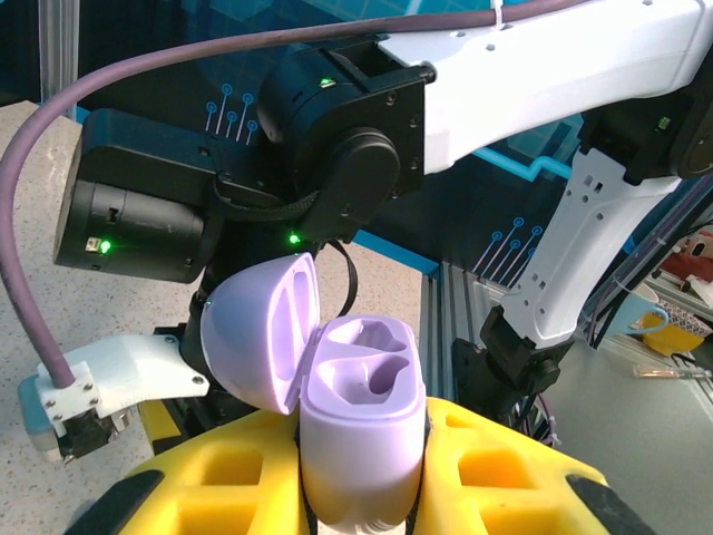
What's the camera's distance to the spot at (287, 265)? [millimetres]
The camera is 83 millimetres from the spot at (287, 265).

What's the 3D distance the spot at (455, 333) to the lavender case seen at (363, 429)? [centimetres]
About 60.9 centimetres apart.

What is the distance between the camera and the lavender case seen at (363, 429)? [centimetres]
Depth: 6.0 centimetres.

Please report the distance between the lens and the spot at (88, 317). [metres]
Close to 0.427 metres.

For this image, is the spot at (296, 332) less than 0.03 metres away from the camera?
no

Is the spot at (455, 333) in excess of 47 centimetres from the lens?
yes

